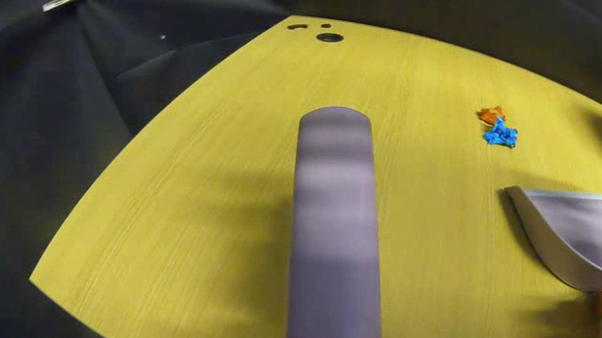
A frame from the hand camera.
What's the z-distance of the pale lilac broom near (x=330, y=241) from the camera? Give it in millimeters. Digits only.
112

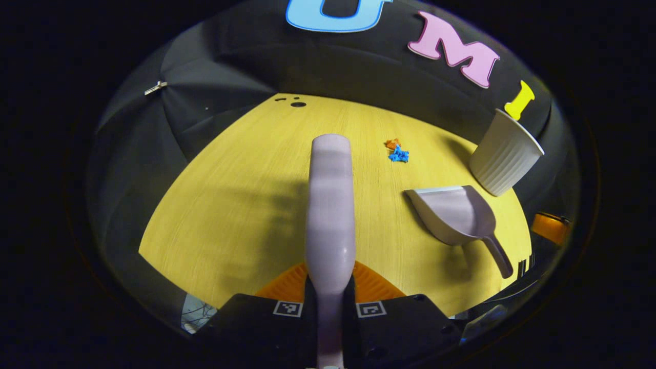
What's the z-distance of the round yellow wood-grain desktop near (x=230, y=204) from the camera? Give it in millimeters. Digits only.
217

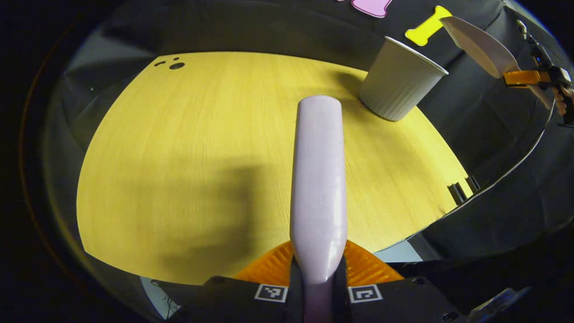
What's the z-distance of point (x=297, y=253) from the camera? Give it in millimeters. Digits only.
99

